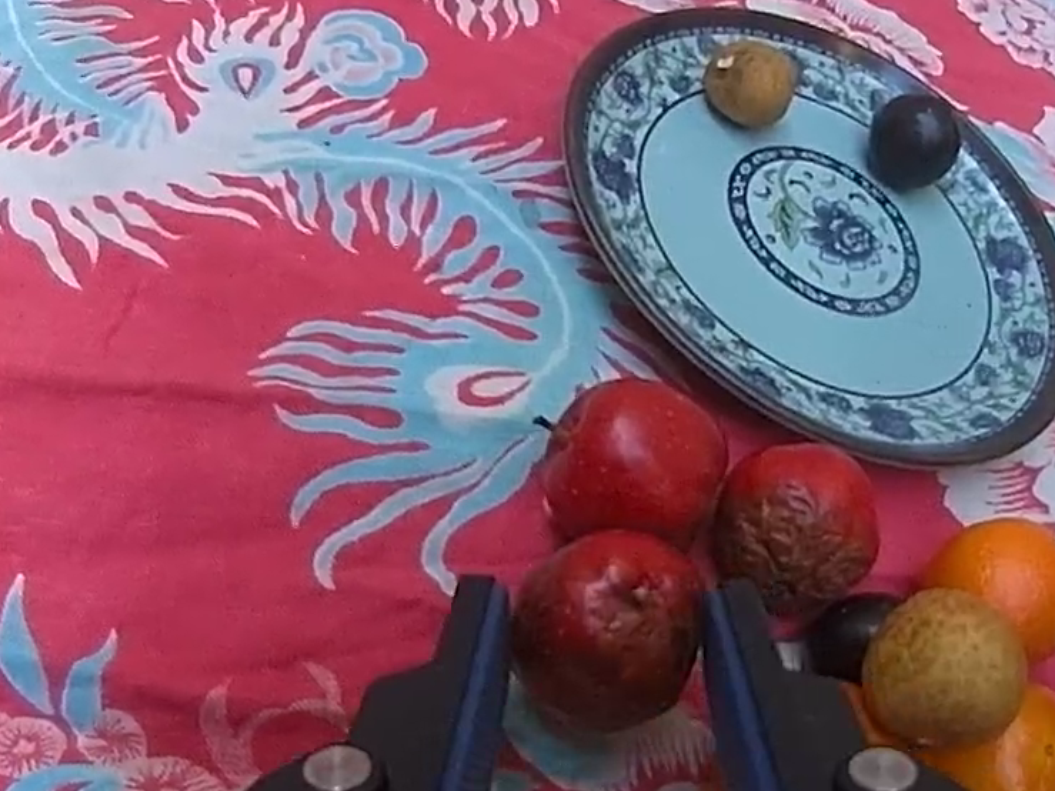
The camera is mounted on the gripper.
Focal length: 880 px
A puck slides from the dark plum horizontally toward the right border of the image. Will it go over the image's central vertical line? no
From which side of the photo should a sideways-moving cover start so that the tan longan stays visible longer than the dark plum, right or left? right
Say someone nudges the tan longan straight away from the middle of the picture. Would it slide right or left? right
